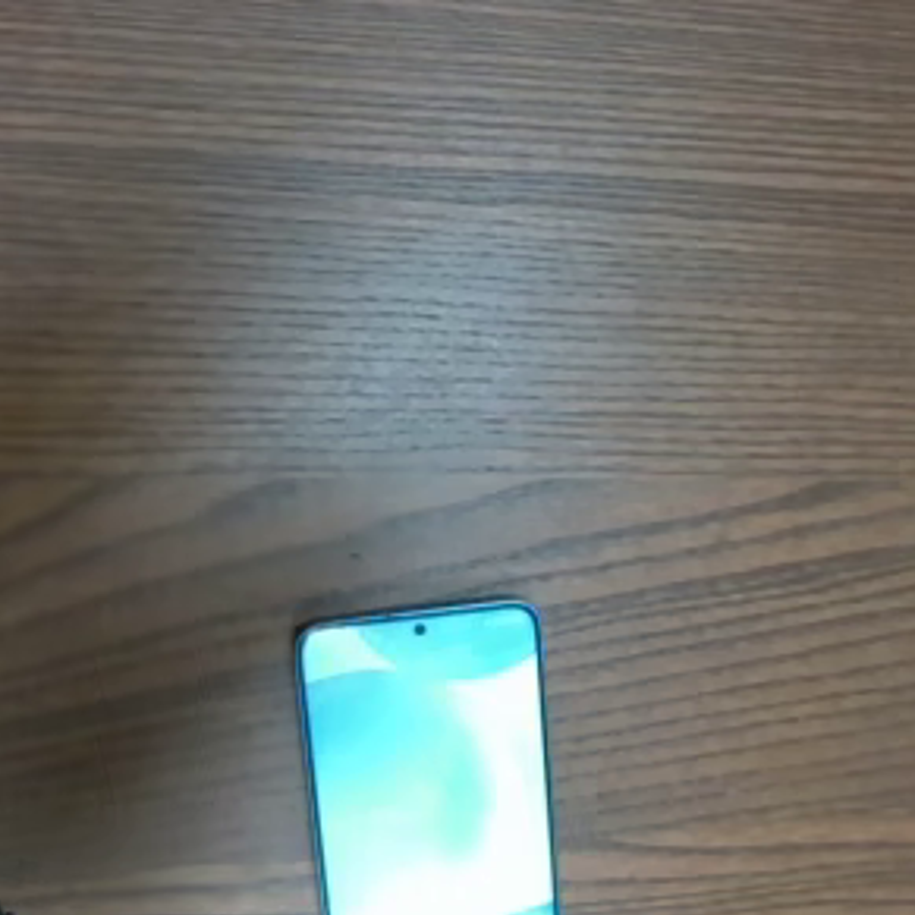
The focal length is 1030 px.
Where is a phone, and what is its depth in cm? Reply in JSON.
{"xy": [422, 702], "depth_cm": 31.1}
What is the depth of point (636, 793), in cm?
34.3
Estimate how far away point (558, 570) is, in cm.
32.5
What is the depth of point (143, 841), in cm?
30.7
